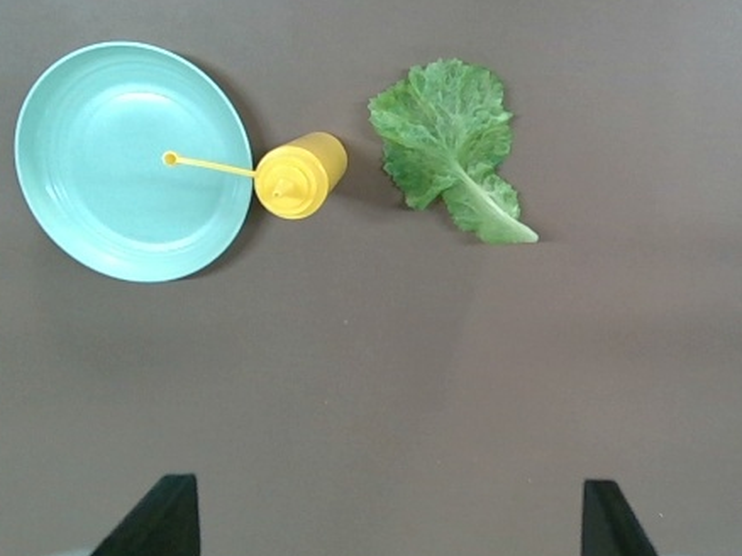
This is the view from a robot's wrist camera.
Which way, right or left in the image, would the yellow squeeze bottle at 297,175 be shoved if the green lettuce leaf at 441,121 were pushed straight into it? Answer in JSON. -> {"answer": "left"}
From the camera's view, which of right or left makes the statement 'the green lettuce leaf at 441,121 lies to the ___ of the yellow squeeze bottle at 297,175' untrue? Answer in JSON. -> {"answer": "left"}
